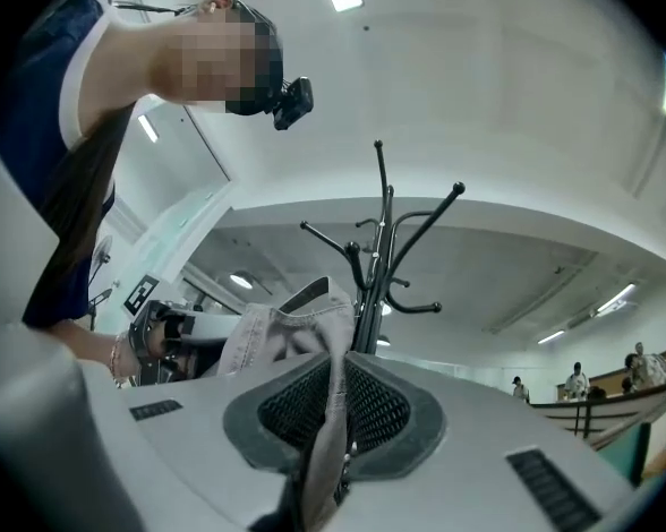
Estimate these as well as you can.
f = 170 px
Q: At what distance from the camera does the coat rack at 377,264 appear?
A: 0.33 m.
Q: Which sits in front relative to the camera, the spot at pixel 350,199 or the spot at pixel 196,276?
A: The spot at pixel 350,199.
Q: Taking the spot at pixel 245,139 as the reference, how far behind it is the spot at pixel 468,344 in depth?
A: 3.09 m.
Q: Which of these is closer to the viewer: the spot at pixel 446,327 or the spot at pixel 356,147?
A: The spot at pixel 356,147.
Q: Give the depth of the spot at pixel 252,225 relative to the camera.
A: 1.56 m.
Q: How far do you reckon the spot at pixel 252,225 is from the coat rack at 377,264?
A: 1.56 m.
